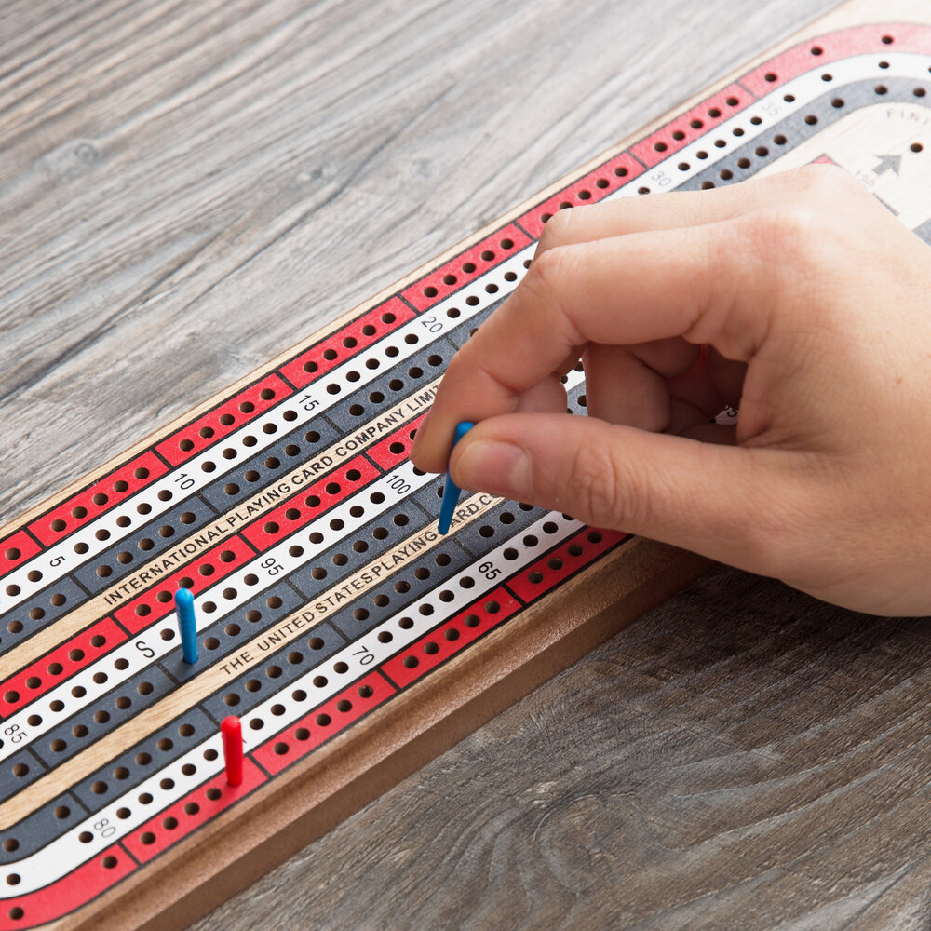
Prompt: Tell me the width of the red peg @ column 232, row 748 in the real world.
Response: about 0.4 cm

